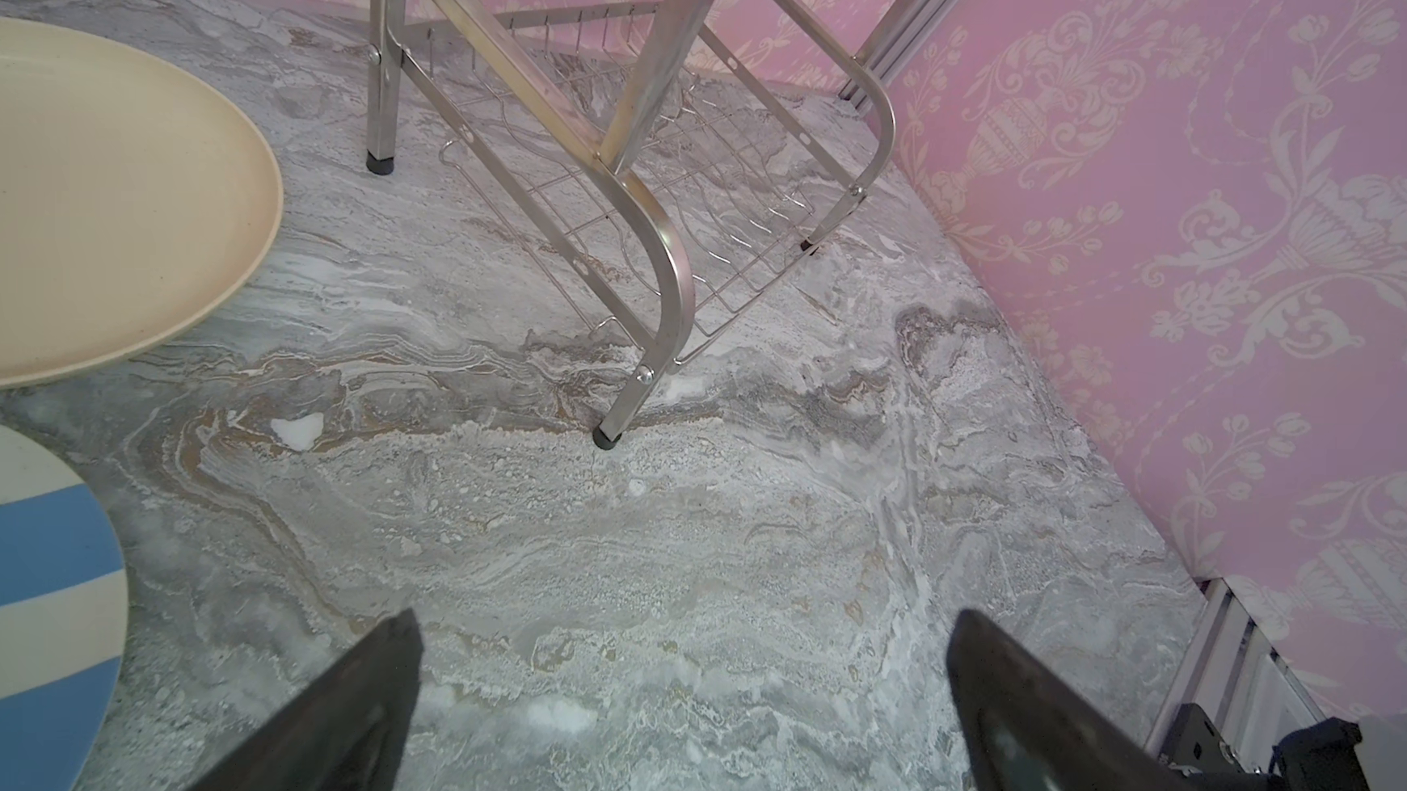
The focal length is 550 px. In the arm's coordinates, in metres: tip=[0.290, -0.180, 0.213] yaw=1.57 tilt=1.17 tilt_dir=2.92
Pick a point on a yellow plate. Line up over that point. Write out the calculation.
Yellow plate: pixel (94, 175)
Where the gripper would land: (464, 728)
Gap right in the image: about -0.231 m
Gap up in the image: about 0.215 m
Image right, in the arm's axes = (cos(yaw), sin(yaw)) = (cos(1.57), sin(1.57)) = (0.001, 1.000)
Image up, in the arm's axes = (-sin(yaw), cos(yaw)) = (-1.000, 0.001)
Move = gap right * image right + gap up * image up = -0.231 * (0.001, 1.000) + 0.215 * (-1.000, 0.001) = (-0.215, -0.231) m
Goal = tip + move = (0.290, -0.180) + (-0.215, -0.231) = (0.075, -0.411) m
Length of the move = sqrt((-0.215)^2 + (-0.231)^2) = 0.316 m
Lined up to begin with (within 0.02 m)? 0.316 >= 0.02, so no
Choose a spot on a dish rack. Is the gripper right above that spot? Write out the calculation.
Dish rack: pixel (547, 94)
Where the gripper would land: (464, 728)
Gap right in the image: about -0.038 m (measured in the arm's xy plane; from this camera angle, the point appears right of the landing spot)
Gap up in the image: about 0.208 m
Image right, in the arm's axes = (cos(yaw), sin(yaw)) = (cos(1.57), sin(1.57)) = (0.001, 1.000)
Image up, in the arm's axes = (-sin(yaw), cos(yaw)) = (-1.000, 0.001)
Move = gap right * image right + gap up * image up = -0.038 * (0.001, 1.000) + 0.208 * (-1.000, 0.001) = (-0.208, -0.038) m
Goal = tip + move = (0.290, -0.180) + (-0.208, -0.038) = (0.082, -0.218) m
Length of the move = sqrt((-0.208)^2 + (-0.038)^2) = 0.211 m
Lined up (within 0.02 m)? 0.211 >= 0.02, so no
